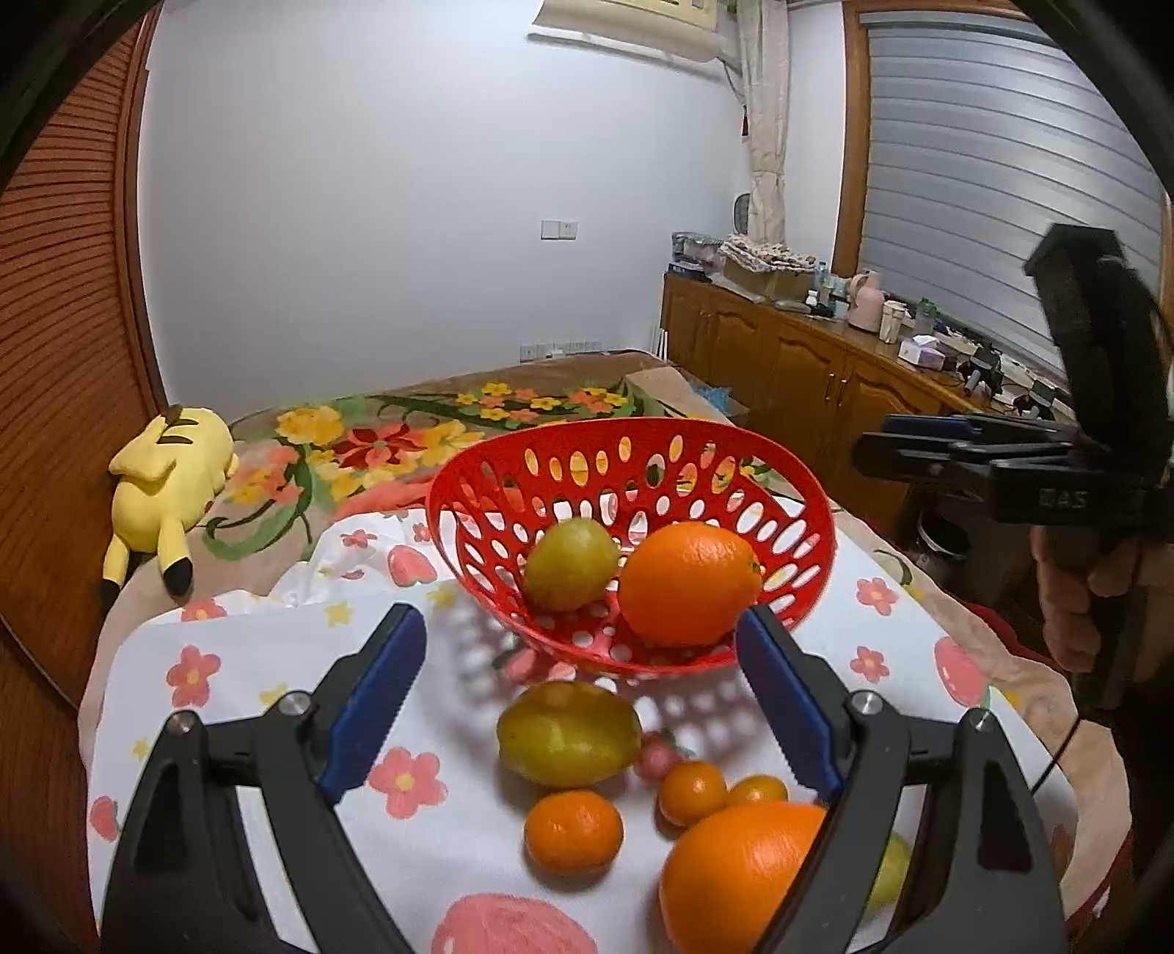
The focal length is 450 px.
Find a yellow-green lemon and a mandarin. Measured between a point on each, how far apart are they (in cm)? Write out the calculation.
Yellow-green lemon: at (571, 563), depth ≈ 28.5 cm
Mandarin: at (573, 832), depth ≈ 15.4 cm
Difference across the image ≈ 10.2 cm
Depth difference = 28.5 − 15.4 = 13.1 cm
Total distance = √(difference across the image² + depth difference²) = √(10.2² + 13.1²) = 16.6 cm
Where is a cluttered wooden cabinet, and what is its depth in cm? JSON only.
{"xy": [808, 351], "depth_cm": 144.5}
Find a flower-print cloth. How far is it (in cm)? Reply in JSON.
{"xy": [242, 660], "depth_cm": 23.6}
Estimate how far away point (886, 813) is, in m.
0.042
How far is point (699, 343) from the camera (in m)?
2.038
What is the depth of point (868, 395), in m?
1.243
